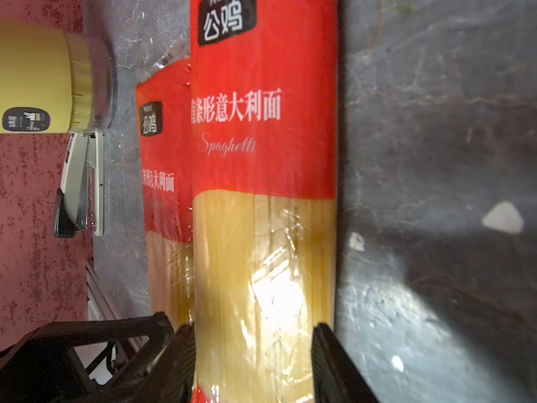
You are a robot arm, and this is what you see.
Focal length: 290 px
Does the end effector need a leftward or rightward shift to align with the stapler? Reply in plain English.

Hmm, left.

Give the along-axis distance from the fingertip plane to the stapler. Give it in mm. Reply in plain English.

Close to 299 millimeters.

